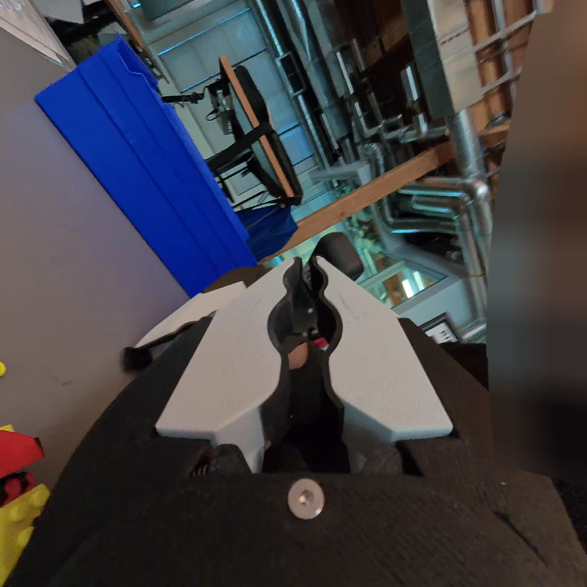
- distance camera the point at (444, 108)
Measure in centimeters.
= 238.9
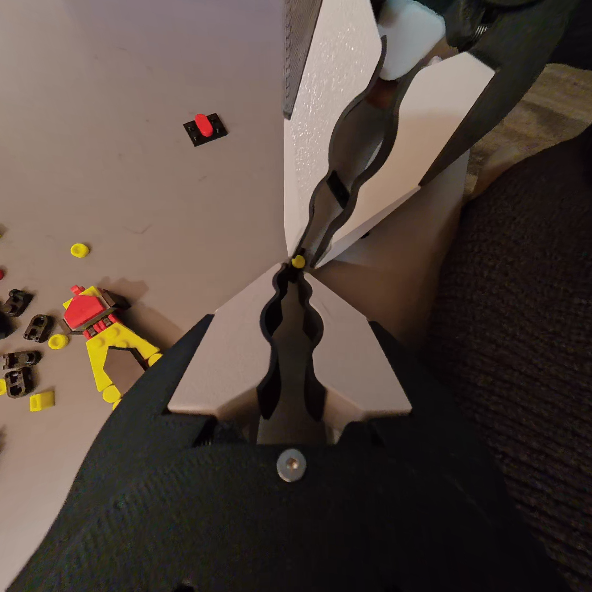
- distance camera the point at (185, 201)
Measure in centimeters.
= 15.8
